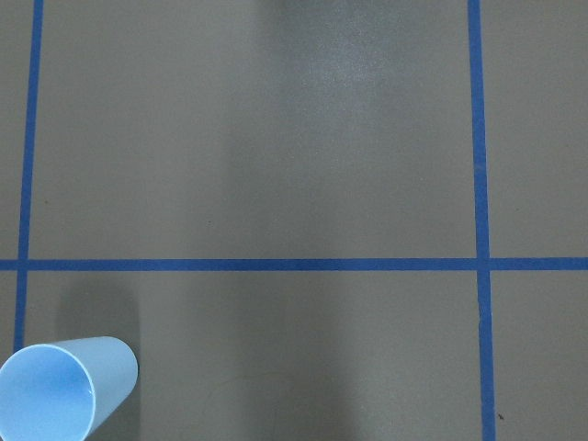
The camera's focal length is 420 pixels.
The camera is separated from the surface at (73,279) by 376 mm.
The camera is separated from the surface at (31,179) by 387 mm.
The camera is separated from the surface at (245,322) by 356 mm.
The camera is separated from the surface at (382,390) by 340 mm.
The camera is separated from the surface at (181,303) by 363 mm.
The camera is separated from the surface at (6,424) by 289 mm.
